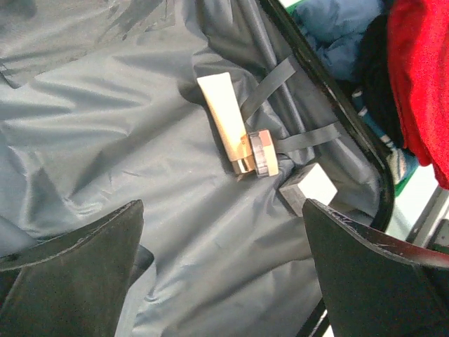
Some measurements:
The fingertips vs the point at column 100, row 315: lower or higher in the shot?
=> Higher.
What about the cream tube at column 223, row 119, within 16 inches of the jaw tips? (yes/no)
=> Yes.
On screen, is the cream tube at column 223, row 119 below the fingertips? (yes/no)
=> No.
